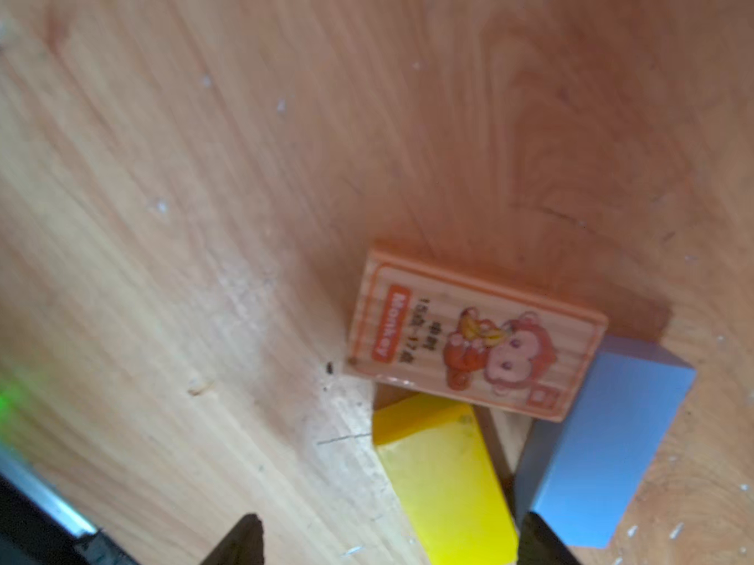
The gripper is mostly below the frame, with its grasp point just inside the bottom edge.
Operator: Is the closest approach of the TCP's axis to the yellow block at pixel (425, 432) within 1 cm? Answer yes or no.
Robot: No.
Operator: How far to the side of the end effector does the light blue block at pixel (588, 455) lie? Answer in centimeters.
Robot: 5.5 cm right.
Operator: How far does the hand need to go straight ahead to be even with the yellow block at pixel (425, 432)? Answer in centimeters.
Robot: 1.4 cm.
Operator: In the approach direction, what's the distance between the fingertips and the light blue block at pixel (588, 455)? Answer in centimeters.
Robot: 1.5 cm.
